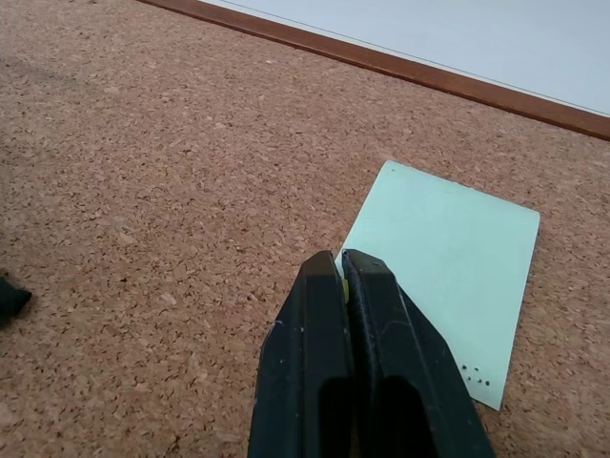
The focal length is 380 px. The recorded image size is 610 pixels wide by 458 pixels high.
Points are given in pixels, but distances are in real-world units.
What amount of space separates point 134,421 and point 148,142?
0.096 m

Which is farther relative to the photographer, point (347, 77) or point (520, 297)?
point (347, 77)

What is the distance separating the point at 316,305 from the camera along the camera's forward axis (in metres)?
0.073

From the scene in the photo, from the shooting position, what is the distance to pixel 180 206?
11.9 centimetres

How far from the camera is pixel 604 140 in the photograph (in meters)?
0.163

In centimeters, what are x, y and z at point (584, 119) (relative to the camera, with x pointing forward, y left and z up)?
(16.7, -12.8, 5.0)

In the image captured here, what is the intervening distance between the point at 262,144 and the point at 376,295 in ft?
0.284

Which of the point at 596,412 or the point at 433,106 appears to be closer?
the point at 596,412

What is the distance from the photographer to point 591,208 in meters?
0.133

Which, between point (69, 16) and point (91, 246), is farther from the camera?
point (69, 16)

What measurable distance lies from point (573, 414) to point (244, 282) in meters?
0.086

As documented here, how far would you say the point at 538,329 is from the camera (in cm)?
10.1

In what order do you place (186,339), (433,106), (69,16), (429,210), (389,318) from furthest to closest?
(69,16), (433,106), (429,210), (186,339), (389,318)

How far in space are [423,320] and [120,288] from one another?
0.252 ft

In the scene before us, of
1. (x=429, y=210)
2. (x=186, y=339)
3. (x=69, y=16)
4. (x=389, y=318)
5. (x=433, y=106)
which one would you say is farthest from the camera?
(x=69, y=16)

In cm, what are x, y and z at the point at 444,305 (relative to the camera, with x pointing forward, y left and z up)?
(9.8, -3.8, -2.0)

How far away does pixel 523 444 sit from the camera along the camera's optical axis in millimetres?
82

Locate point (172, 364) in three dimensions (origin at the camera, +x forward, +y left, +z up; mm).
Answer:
(88, 30, -32)

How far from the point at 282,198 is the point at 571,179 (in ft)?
0.367

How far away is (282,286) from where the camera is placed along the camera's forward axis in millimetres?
104

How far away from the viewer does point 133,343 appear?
0.296 feet

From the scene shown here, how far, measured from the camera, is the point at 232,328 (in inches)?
3.73

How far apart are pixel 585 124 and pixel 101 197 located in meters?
0.199
